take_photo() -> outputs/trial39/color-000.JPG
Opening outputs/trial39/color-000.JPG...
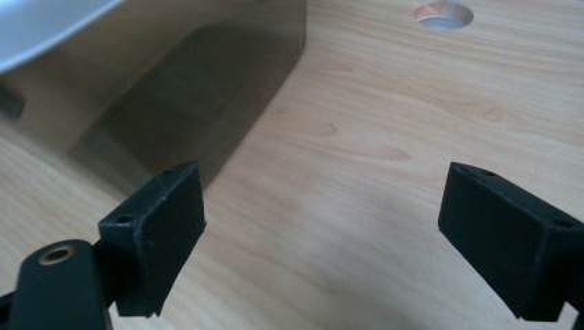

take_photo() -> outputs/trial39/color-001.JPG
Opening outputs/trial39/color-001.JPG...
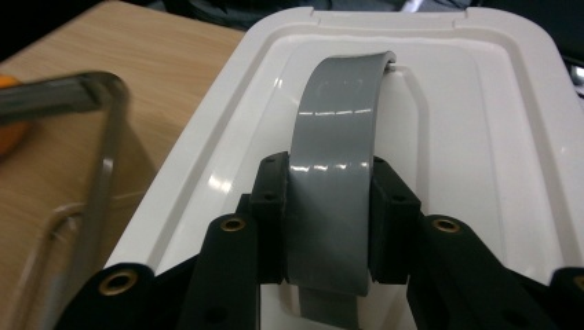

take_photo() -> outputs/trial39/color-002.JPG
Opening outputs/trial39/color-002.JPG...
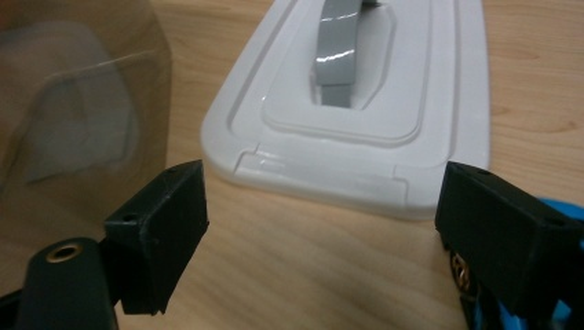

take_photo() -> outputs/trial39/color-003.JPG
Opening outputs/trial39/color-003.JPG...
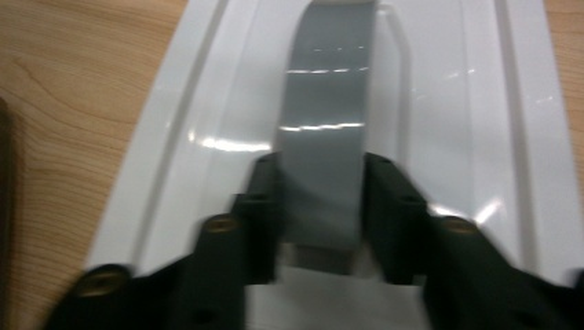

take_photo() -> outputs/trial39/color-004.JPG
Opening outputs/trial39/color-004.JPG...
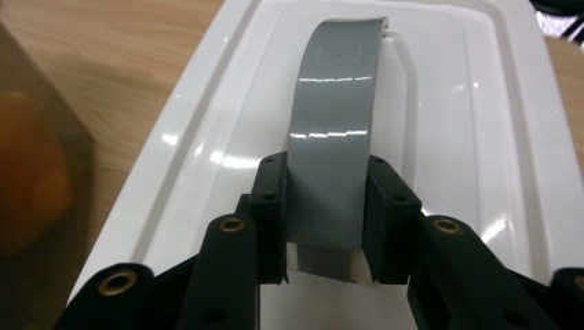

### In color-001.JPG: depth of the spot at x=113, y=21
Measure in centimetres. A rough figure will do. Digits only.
51

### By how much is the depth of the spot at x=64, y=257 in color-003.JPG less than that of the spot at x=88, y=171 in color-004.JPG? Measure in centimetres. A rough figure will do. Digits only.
12

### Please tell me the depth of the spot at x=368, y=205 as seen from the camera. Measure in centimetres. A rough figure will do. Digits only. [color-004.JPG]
9

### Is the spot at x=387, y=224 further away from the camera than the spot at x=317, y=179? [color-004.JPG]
No.

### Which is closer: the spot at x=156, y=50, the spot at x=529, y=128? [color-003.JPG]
spot at x=529, y=128

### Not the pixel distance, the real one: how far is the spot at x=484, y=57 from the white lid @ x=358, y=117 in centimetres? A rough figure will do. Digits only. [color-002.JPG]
10

